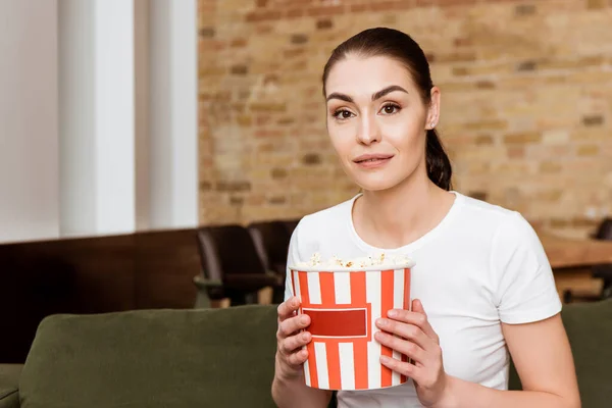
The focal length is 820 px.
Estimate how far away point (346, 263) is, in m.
1.071
